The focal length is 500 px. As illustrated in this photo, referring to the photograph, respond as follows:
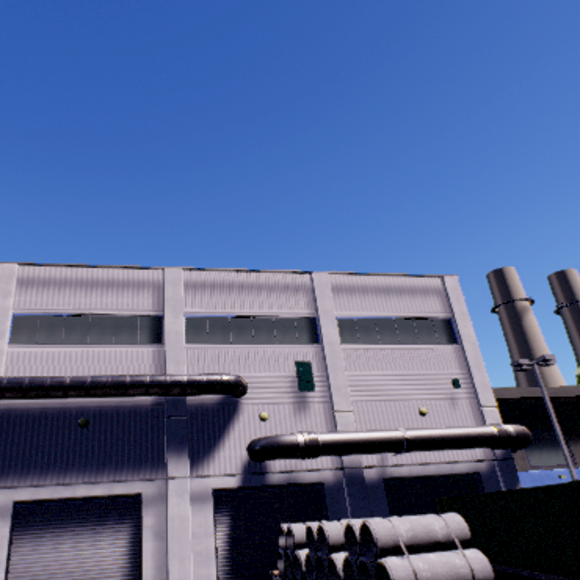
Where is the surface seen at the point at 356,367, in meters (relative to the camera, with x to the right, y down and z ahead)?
(3.20, 4.04, 26.27)

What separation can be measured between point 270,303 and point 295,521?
401 inches

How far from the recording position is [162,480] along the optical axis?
69.1 ft

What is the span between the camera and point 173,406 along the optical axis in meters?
22.3

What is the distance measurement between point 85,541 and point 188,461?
502 cm

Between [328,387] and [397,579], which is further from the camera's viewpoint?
[328,387]

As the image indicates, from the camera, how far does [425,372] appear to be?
1079 inches

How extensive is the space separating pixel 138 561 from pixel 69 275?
13.0 metres

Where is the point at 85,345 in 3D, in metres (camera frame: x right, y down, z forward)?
(-9.54, 2.71, 22.32)

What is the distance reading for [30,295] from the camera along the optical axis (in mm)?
22455

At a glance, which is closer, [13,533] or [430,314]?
[13,533]

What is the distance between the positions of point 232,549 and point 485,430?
1290 centimetres

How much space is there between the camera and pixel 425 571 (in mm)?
11148

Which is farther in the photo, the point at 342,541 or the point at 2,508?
the point at 2,508

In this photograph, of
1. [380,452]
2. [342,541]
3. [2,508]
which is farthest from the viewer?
[380,452]

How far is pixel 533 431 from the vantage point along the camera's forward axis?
133 ft

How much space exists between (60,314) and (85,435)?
18.9ft

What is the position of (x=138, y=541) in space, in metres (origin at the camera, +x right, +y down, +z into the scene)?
(-6.21, 10.30, 20.10)

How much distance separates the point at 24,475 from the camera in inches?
764

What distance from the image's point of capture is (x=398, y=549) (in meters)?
11.6

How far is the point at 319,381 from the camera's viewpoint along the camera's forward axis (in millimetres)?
25291

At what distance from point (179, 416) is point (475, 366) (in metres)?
15.9

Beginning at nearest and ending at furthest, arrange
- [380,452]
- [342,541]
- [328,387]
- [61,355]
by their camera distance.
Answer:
[342,541], [61,355], [380,452], [328,387]
